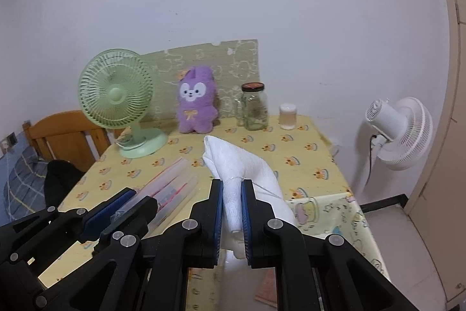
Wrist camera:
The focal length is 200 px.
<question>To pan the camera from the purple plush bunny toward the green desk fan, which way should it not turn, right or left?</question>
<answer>right</answer>
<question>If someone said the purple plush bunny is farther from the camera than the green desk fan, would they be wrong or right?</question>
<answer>right</answer>
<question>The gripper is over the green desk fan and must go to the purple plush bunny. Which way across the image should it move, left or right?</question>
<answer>right</answer>
